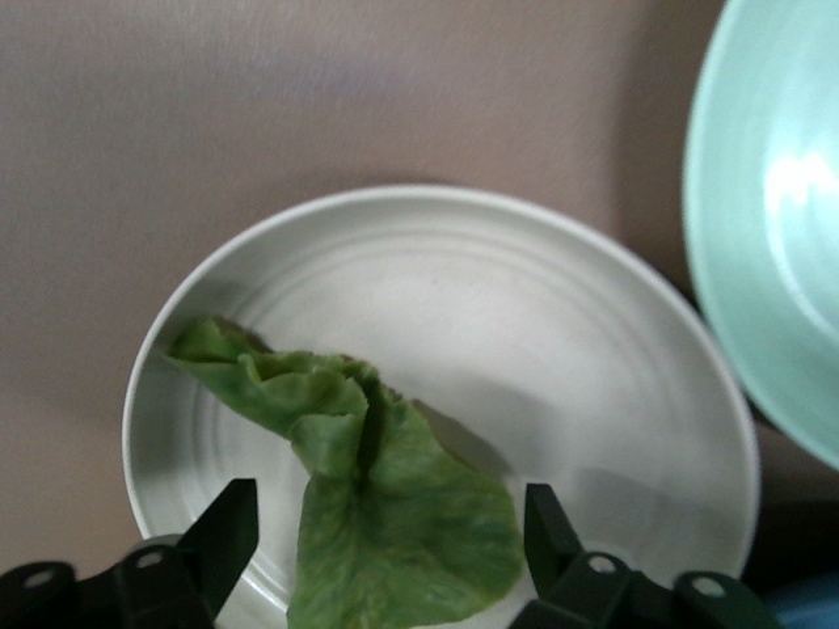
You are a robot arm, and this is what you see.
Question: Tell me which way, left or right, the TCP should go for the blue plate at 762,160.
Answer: Right.

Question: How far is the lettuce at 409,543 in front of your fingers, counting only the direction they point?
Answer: ~8 mm.

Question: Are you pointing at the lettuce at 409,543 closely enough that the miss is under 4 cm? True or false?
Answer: True.

